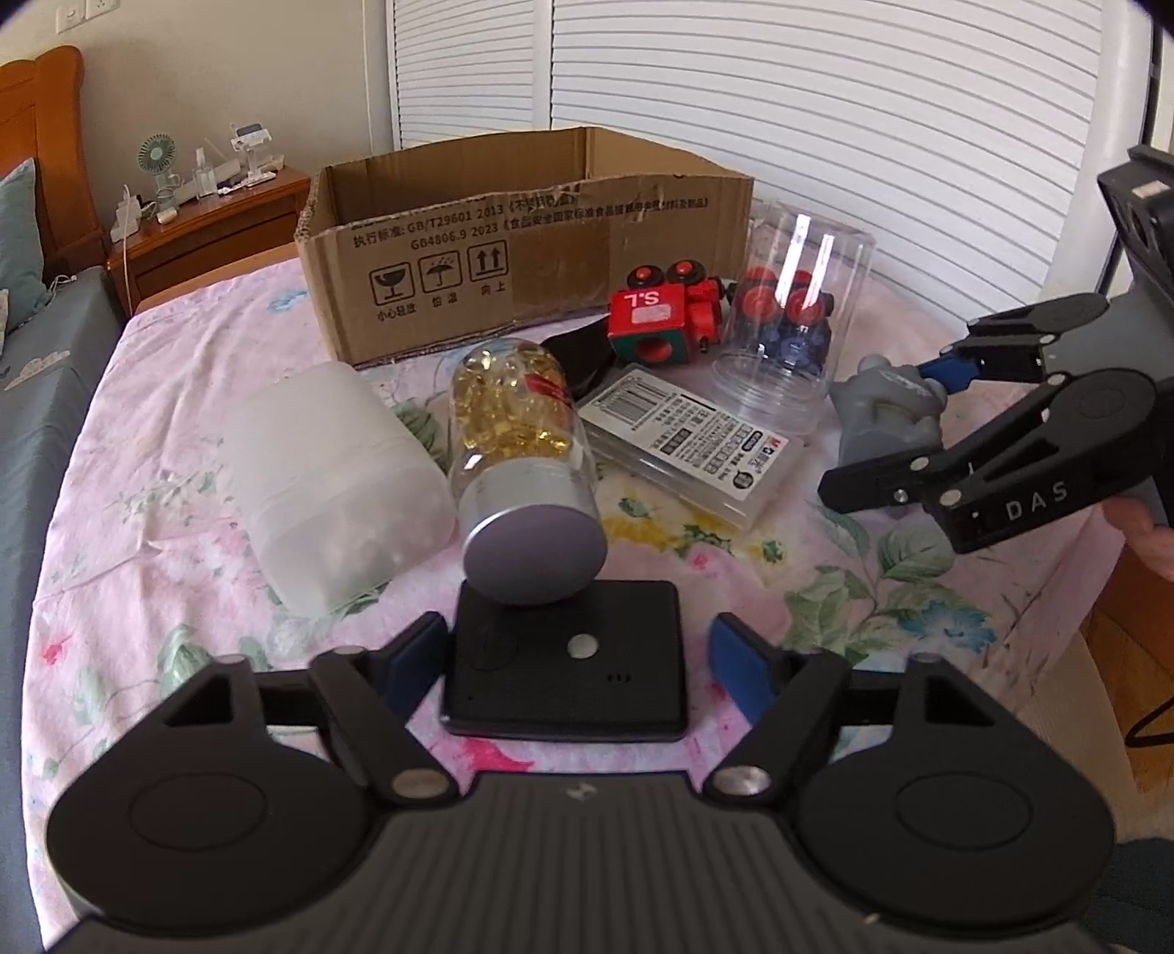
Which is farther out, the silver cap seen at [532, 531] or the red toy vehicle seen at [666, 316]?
The red toy vehicle is further away.
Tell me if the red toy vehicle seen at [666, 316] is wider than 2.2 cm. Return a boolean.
True
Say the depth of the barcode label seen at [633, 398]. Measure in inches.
Looks like 8.8 in.
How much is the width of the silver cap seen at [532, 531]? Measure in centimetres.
I'd put it at 3.4 cm.
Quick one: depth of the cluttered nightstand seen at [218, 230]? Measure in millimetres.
Maybe 818 mm.
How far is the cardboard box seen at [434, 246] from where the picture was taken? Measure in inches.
It's about 9.1 in away.
